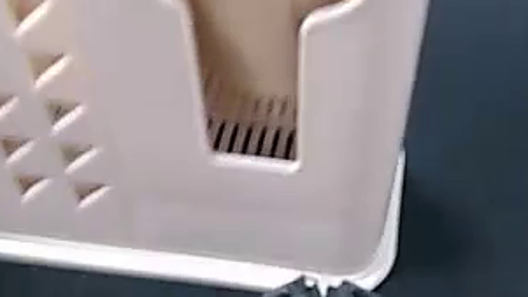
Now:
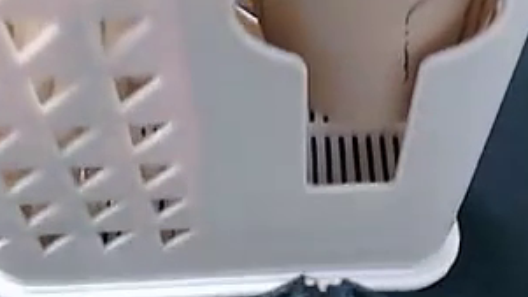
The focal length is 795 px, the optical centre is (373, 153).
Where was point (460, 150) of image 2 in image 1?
[372, 125]
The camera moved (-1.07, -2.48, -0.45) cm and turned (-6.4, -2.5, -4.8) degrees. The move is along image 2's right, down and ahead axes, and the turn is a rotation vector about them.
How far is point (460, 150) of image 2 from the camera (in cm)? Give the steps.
In image 1: (372, 125)
Lens distortion: small
With the camera's turn undone = (372, 125) rotated by (6.4, 2.5, 4.8) degrees = (413, 37)
Shift in y = 37 - 150 = -113 px
Pixels from centre = 37 - 153 = -116 px
Depth = (focal length * move down - pixels from centre * move ahead) / shift = (795 * (-2.48) - (-116) * (-0.45)) / (-113) = (-1971.6 - 52.2) / (-113) = -2023.8 / (-113) = 17.9 cm
